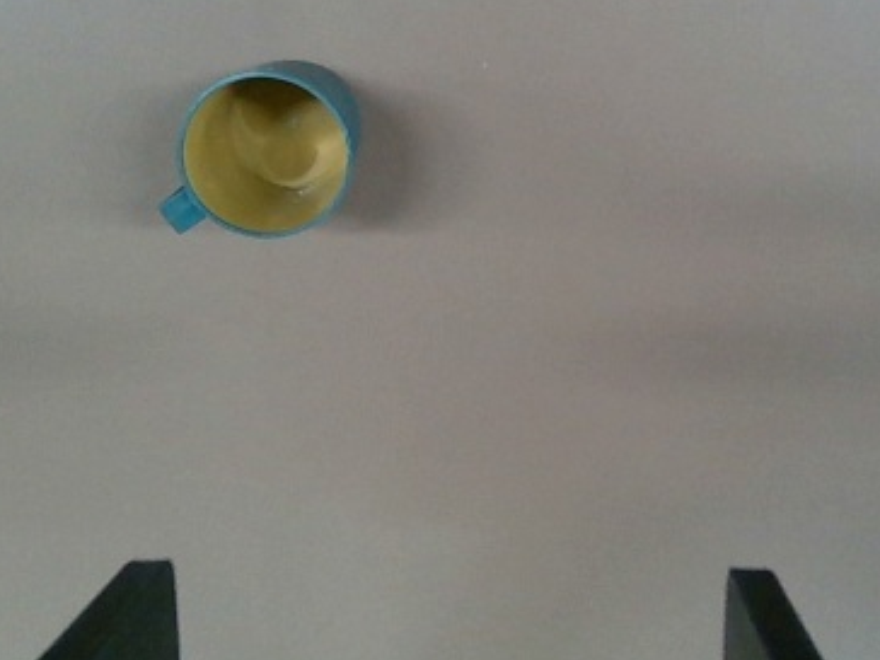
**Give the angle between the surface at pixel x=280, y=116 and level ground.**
1°

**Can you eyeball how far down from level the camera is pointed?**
69°

